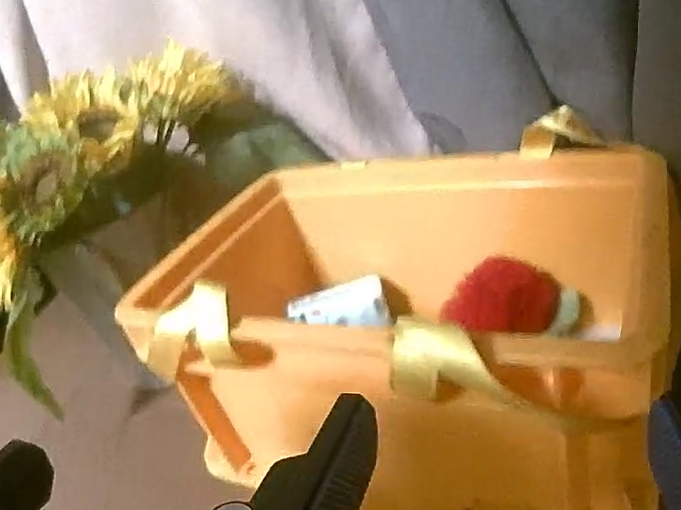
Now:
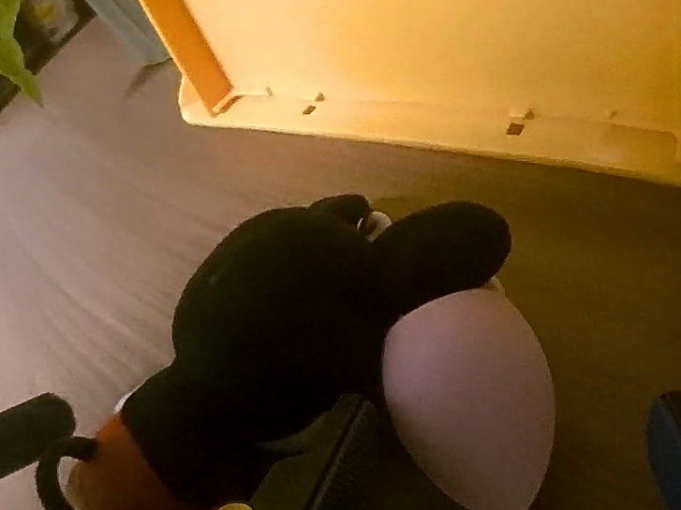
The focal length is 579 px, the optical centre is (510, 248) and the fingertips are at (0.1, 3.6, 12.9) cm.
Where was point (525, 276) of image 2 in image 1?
out of view
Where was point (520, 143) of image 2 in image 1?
out of view
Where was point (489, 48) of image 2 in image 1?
[448, 473]
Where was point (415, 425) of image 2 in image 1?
out of view
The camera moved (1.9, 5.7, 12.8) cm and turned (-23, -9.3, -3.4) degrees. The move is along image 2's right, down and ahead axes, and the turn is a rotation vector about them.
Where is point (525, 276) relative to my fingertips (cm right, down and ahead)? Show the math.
In image 1: out of view, so can't triangulate
Estimated depth ≈ 16.9 cm
Right of the camera = (x − centre x) × depth / focal length = (525 − 510) × 16.9 / 579 = 0.4 cm
Down from the camera = (y − centre y) × depth / focal length = (276 − 248) × 16.9 / 579 = 0.8 cm
Offset = (right, down, depth) − fingertips = (0.4, 0.8, 16.9) − (0.1, 3.6, 12.9) = (0.3, -2.8, 4.0) cm
Would closing now pinch that exact spot? no
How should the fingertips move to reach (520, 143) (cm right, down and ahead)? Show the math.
In image 1: out of view, so can't triangulate
Estimated depth ≈ 18.6 cm
Right of the camera = (x − centre x) × depth / focal length = (520 − 510) × 18.6 / 579 = 0.3 cm
Down from the camera = (y − centre y) × depth / focal length = (143 − 248) × 18.6 / 579 = -3.4 cm
Offset = (right, down, depth) − fingertips = (0.3, -3.4, 18.6) − (0.1, 3.6, 12.9) = (0.2, -7.0, 5.7) cm
Would closing now pinch that exact spot? no
